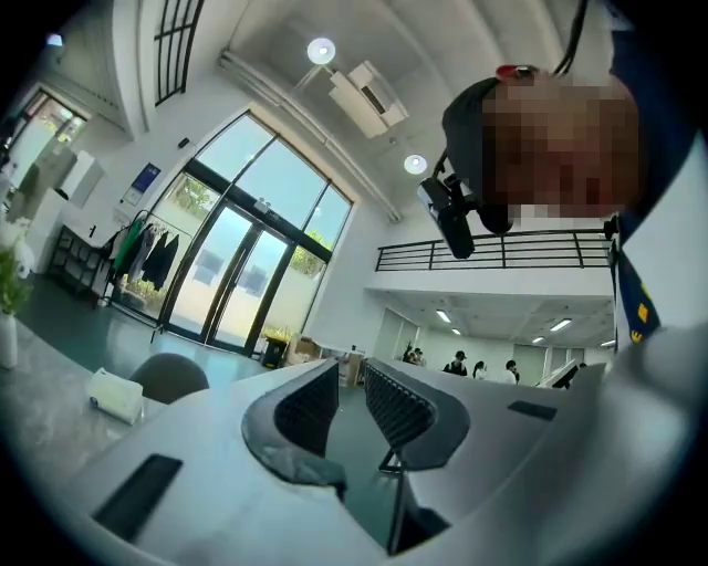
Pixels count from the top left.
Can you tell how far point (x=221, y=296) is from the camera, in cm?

I'd estimate 251.4 centimetres.

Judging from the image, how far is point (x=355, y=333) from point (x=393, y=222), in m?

I get 3.696 metres.

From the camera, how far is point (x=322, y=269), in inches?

I'd say 160.5 inches.

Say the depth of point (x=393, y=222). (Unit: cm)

528.9 centimetres from the camera.

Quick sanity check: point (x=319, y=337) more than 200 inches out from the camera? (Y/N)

N

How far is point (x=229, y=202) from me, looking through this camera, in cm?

252.2 centimetres from the camera.

